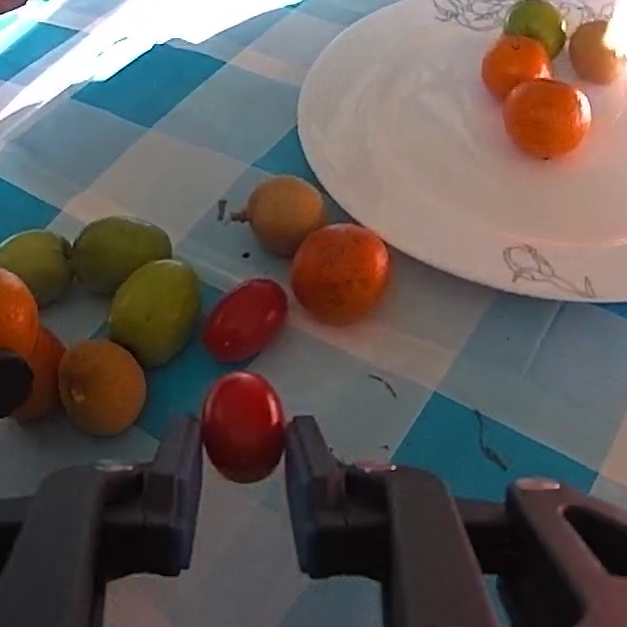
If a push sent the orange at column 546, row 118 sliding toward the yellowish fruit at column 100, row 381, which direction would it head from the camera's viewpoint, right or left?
left
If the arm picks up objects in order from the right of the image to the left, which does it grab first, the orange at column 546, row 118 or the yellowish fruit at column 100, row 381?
the orange
